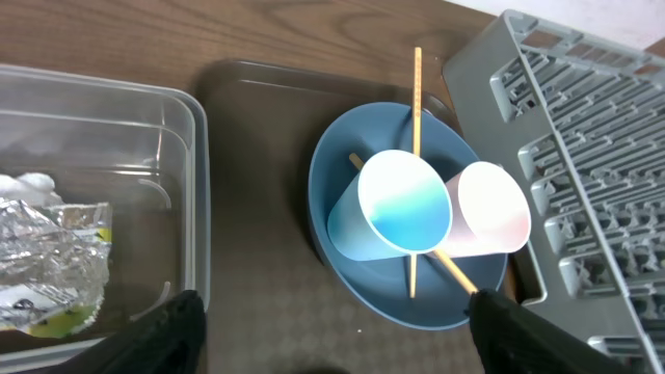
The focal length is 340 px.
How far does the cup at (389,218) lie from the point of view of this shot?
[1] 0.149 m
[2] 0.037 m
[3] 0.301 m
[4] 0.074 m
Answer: 3
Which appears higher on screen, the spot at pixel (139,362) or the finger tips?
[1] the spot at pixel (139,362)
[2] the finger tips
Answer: 2
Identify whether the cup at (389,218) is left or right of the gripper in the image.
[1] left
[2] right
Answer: 2
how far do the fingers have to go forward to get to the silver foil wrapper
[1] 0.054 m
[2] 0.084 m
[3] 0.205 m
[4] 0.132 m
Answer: 2
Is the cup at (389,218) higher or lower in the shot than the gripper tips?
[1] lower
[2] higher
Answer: 2
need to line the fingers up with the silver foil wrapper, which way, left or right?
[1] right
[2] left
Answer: 2
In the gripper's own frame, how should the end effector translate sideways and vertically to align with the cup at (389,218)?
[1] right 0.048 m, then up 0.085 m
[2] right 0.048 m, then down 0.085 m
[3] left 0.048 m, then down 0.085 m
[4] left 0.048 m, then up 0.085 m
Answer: 2
